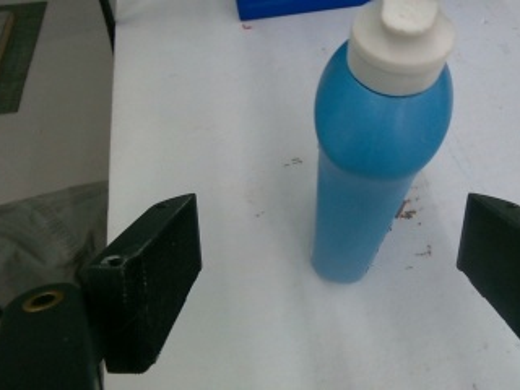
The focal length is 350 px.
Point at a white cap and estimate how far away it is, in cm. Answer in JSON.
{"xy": [403, 31], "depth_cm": 10.5}
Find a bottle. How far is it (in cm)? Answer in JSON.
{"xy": [384, 93], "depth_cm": 12.0}
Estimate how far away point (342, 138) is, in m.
0.133
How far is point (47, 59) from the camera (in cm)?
122.3
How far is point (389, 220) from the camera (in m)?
0.181
